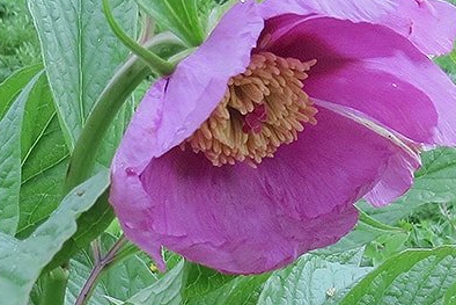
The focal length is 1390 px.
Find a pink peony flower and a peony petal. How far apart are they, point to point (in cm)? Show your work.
Pink peony flower: at (291, 124), depth ≈ 35.0 cm
Peony petal: at (230, 218), depth ≈ 33.6 cm
Difference across the image ≈ 2.8 cm
Depth difference = 35.0 − 33.6 = 1.4 cm
Total distance = √(difference across the image² + depth difference²) = √(2.8² + 1.4²) = 3.1 cm
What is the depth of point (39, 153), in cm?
39.3
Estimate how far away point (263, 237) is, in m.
0.339
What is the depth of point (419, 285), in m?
0.380
